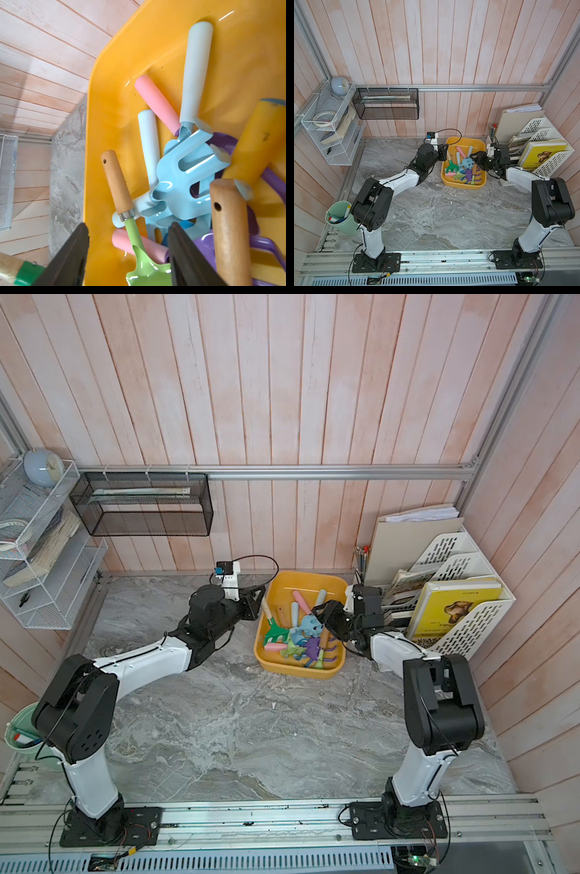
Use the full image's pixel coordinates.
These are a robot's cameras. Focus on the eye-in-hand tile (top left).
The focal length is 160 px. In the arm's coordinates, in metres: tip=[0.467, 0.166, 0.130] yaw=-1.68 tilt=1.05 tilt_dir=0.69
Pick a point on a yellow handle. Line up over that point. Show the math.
Yellow handle: at (261, 138)
Spot straight below the gripper: (203, 211)
Error right in the picture ~ 0.050 m
Error up in the picture ~ 0.057 m
Picture right, in the arm's axes = (cos(yaw), sin(yaw)) = (cos(-1.68), sin(-1.68)) = (-0.109, -0.994)
Picture up, in the arm's axes = (-sin(yaw), cos(yaw)) = (0.994, -0.109)
Move = error right * picture right + error up * picture up = 0.050 * (-0.109, -0.994) + 0.057 * (0.994, -0.109) = (0.051, -0.056) m
Target = tip + move = (0.467, 0.166) + (0.051, -0.056) = (0.518, 0.110) m
Distance to move = sqrt(0.051**2 + (-0.056)**2) = 0.076 m
Already lined up (within 0.02 m)? 0.076 >= 0.02, so no
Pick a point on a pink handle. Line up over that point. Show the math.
Pink handle: at (122, 241)
Spot straight below the gripper: (203, 211)
Error right in the picture ~ -0.123 m
Error up in the picture ~ -0.058 m
Picture right, in the arm's axes = (cos(yaw), sin(yaw)) = (cos(-1.68), sin(-1.68)) = (-0.109, -0.994)
Picture up, in the arm's axes = (-sin(yaw), cos(yaw)) = (0.994, -0.109)
Move = error right * picture right + error up * picture up = -0.123 * (-0.109, -0.994) + (-0.058) * (0.994, -0.109) = (-0.044, 0.129) m
Target = tip + move = (0.467, 0.166) + (-0.044, 0.129) = (0.423, 0.295) m
Distance to move = sqrt((-0.044)**2 + 0.129**2) = 0.136 m
Already lined up (within 0.02 m)? 0.136 >= 0.02, so no
